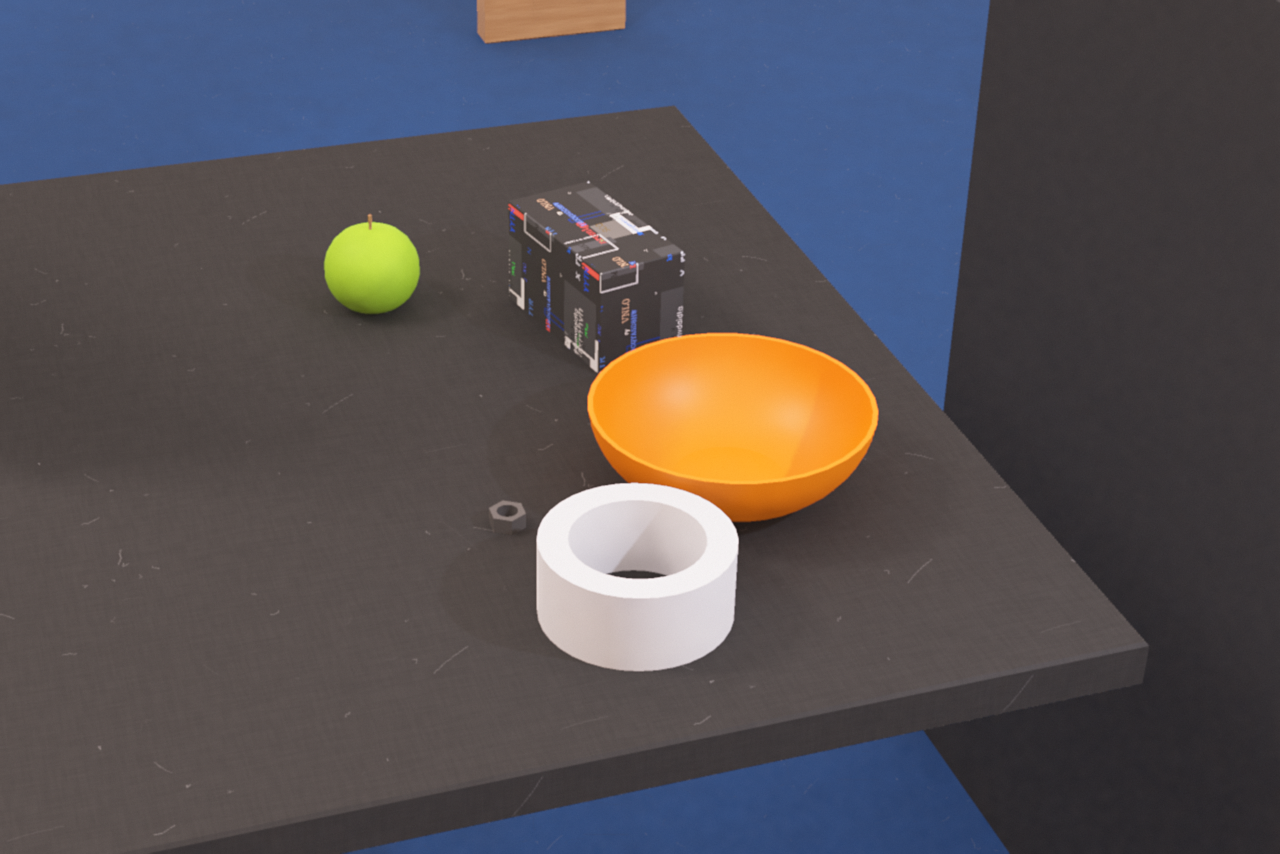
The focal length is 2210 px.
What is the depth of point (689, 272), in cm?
156.6
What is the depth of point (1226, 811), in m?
1.71
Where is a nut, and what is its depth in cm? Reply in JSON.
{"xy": [507, 517], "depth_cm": 127.9}
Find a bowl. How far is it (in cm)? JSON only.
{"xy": [733, 421], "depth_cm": 137.5}
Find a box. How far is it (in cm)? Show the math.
Location: (593, 273)
Endpoints: (545, 326), (638, 218)
Apparent span = √((638 - 545)² + (326 - 218)²) = 143 px
Physical span ≈ 9.7 cm
Depth = focal length × physical span / apparent span = 2210 × 9.7 / 143 = 149.9 cm
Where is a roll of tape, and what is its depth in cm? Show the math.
Location: (633, 607)
Endpoints: (537, 577), (735, 577)
Apparent span = 735 - 537 = 198 px
Physical span ≈ 10.6 cm
Depth = focal length × physical span / apparent span = 2210 × 10.6 / 198 = 118.3 cm
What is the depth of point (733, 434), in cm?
137.1
